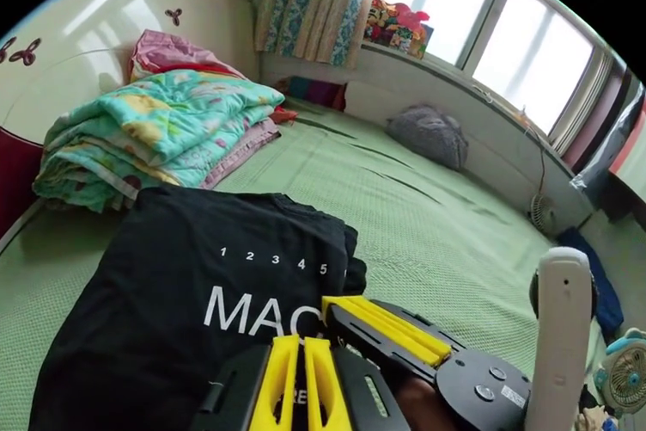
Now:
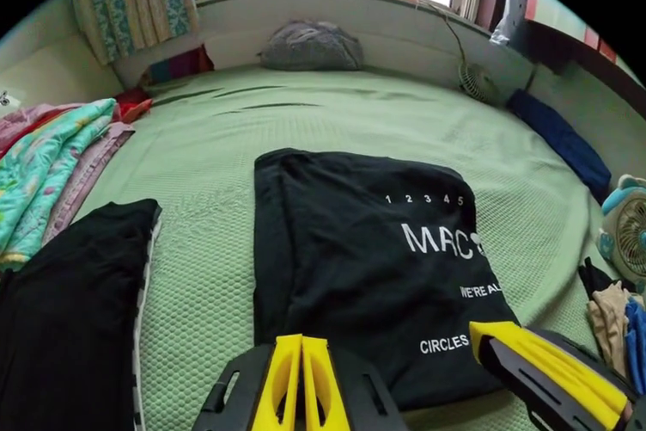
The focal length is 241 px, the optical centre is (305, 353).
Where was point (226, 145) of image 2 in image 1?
[382, 207]
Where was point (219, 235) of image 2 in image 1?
[395, 289]
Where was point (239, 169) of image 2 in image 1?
[399, 239]
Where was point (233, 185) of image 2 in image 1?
[398, 251]
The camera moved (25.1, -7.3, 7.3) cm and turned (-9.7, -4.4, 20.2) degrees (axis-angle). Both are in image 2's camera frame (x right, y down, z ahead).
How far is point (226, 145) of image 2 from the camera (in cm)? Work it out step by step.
Match in image 1: (382, 207)
Lens distortion: too large to triangulate
Depth ≈ 38.9 cm
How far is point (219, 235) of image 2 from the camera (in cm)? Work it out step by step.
Match in image 1: (395, 289)
Lens distortion: too large to triangulate
Depth ≈ 30.0 cm
